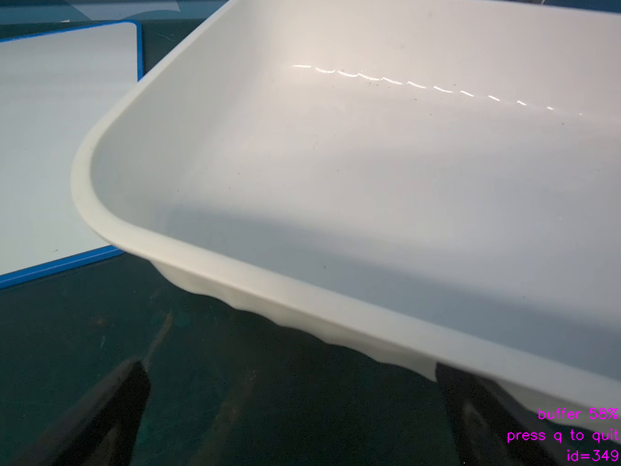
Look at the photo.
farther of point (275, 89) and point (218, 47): point (275, 89)
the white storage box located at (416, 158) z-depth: 22 cm
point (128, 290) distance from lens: 17 cm
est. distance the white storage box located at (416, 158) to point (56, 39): 40 cm
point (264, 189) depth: 20 cm
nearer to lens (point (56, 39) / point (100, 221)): point (100, 221)
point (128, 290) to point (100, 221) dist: 7 cm
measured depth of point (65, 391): 15 cm
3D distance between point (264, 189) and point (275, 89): 10 cm
